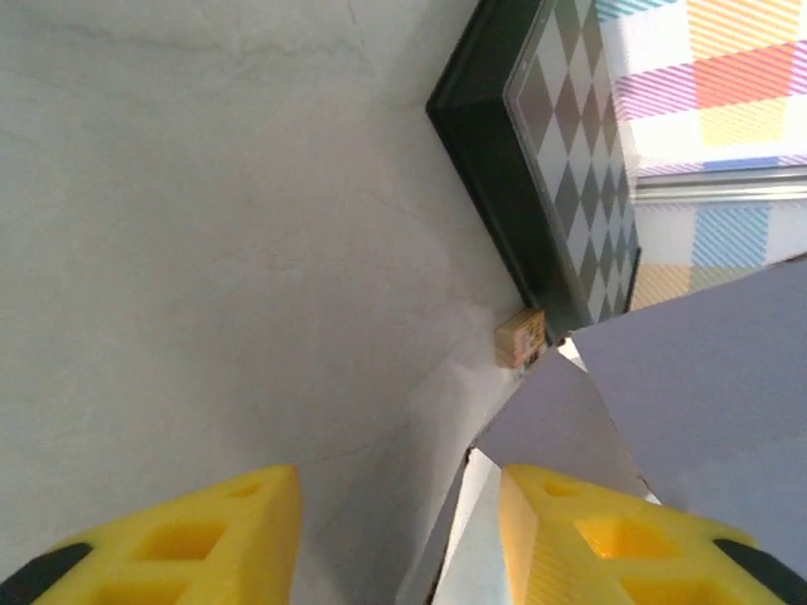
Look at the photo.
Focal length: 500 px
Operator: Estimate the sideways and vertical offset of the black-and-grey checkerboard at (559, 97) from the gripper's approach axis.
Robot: right: 10.1 cm, up: 5.4 cm
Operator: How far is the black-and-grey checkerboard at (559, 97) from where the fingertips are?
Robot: roughly 28.5 cm
